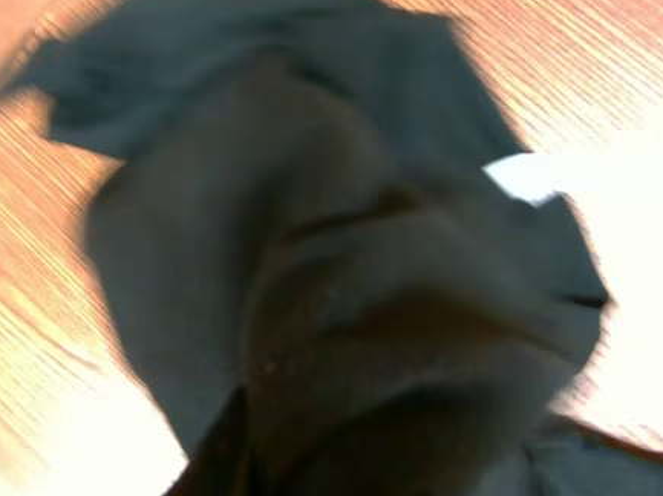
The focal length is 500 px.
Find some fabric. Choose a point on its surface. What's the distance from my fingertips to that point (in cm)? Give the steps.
Where the fingertips would meet: at (277, 411), depth: about 9.5 cm
Fabric: at (271, 126), depth: about 30.6 cm
Forward = object depth - fingertip depth = 30.6 - 9.5 = 21.1 cm
Right of the fingertips: about -0.6 cm
Down from the fingertips: about -10.1 cm
Straight-line distance = sqrt(forward^2 + right^2 + down^2) = sqrt(21.1^2 + (-0.6)^2 + (-10.1)^2) = 23.4 cm
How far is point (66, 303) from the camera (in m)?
0.36
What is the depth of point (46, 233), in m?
0.36
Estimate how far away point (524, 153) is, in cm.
30.5
